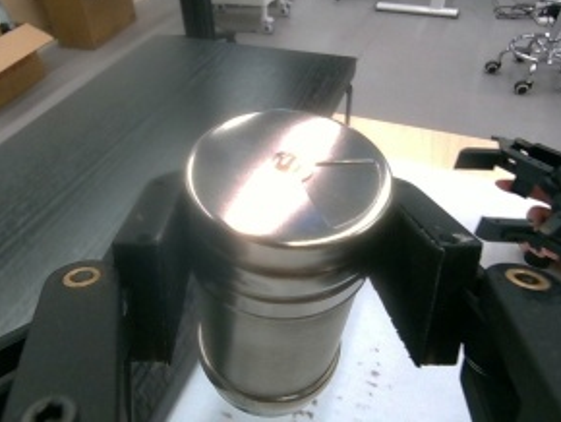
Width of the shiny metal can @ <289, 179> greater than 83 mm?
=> No.
